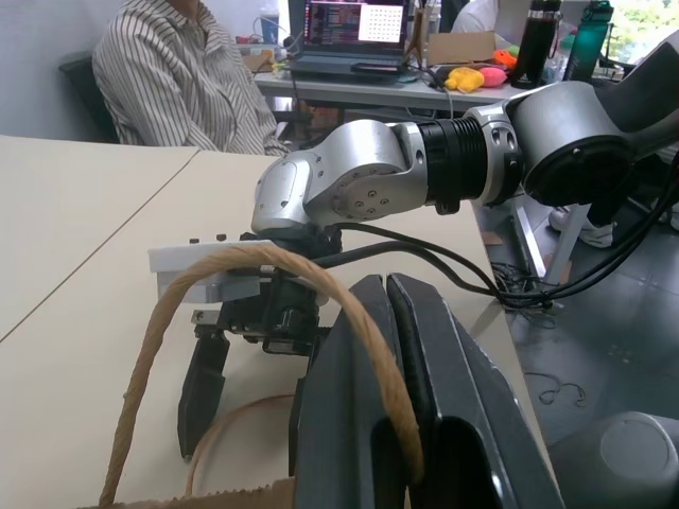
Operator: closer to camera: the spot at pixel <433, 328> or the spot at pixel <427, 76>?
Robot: the spot at pixel <433, 328>
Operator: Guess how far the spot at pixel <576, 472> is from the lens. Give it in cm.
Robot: approximately 40.0cm
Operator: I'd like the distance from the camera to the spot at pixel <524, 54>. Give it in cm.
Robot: approximately 127.9cm
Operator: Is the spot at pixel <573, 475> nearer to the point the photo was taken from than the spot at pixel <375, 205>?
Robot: nope
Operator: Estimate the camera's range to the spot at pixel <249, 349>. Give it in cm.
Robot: approximately 31.8cm
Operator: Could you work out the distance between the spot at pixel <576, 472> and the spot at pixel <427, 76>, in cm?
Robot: approximately 122.2cm
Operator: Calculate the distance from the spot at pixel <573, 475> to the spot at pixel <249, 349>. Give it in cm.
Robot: approximately 33.7cm
